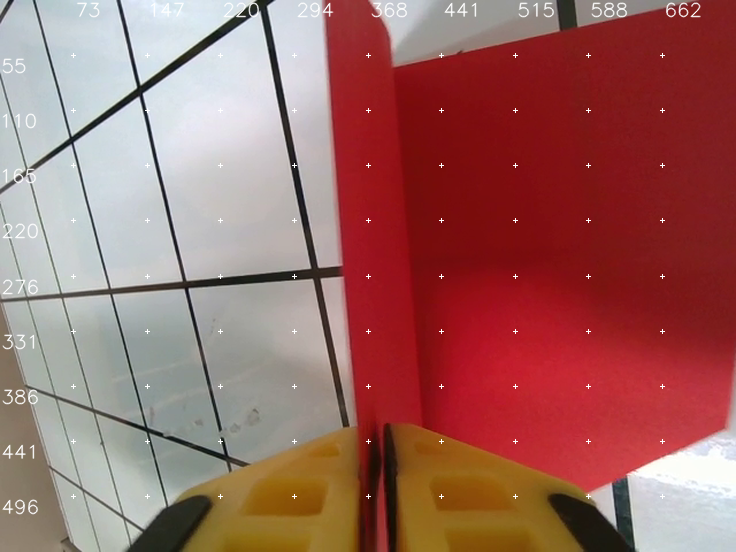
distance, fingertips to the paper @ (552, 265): 60 millimetres
